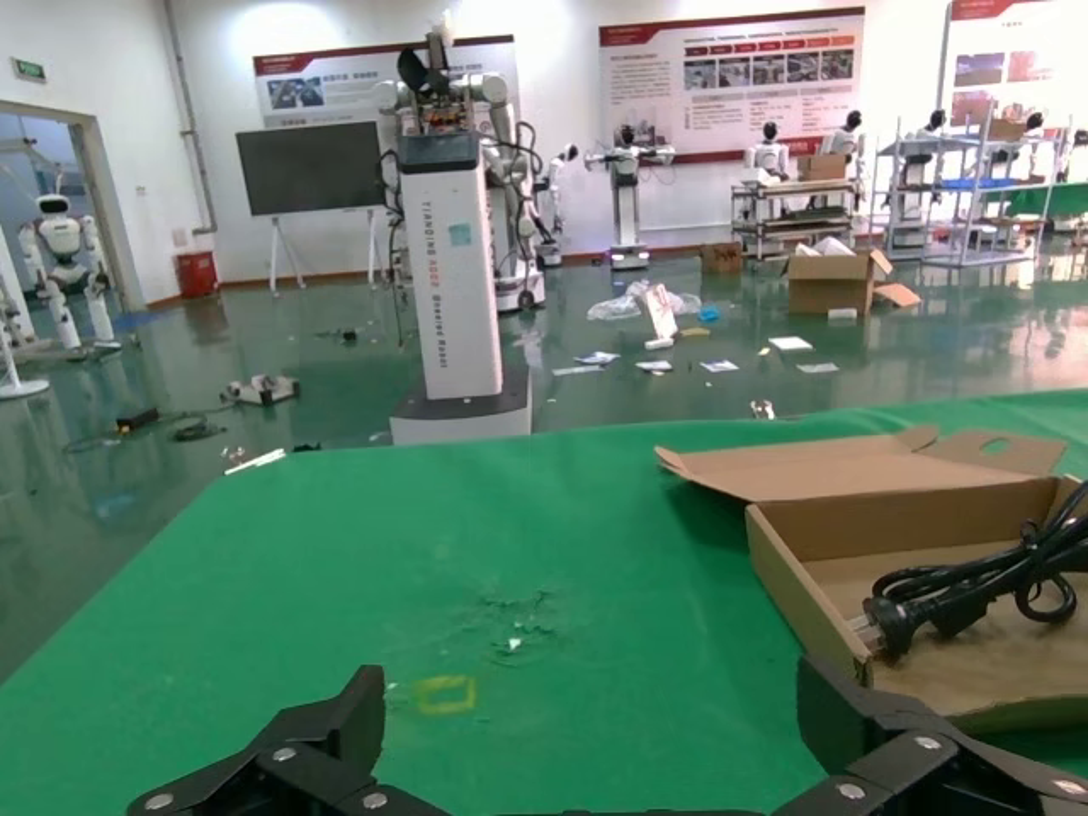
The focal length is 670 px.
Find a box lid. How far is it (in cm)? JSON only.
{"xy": [912, 459], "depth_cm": 62.6}
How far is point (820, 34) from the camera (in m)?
5.827
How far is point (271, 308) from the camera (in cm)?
575.7
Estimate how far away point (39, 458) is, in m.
3.009
